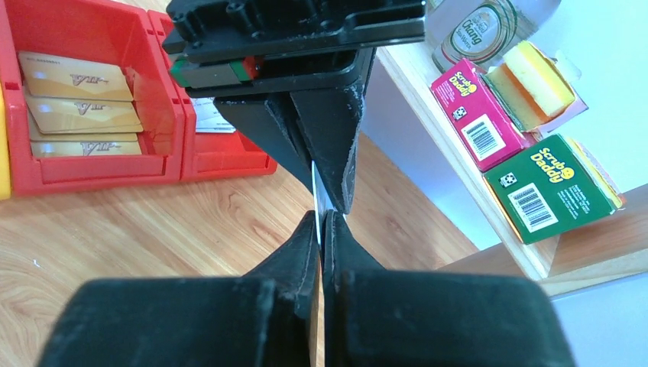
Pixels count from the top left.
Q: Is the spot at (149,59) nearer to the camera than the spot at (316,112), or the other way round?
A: the spot at (316,112)
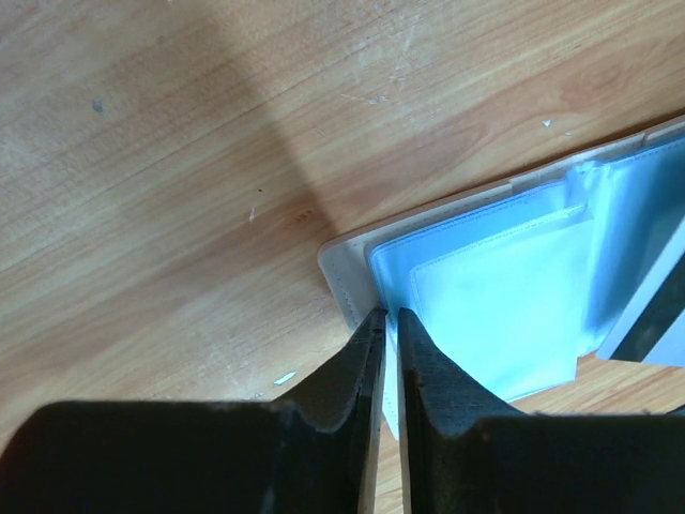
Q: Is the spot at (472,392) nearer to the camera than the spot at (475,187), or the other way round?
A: the spot at (472,392)
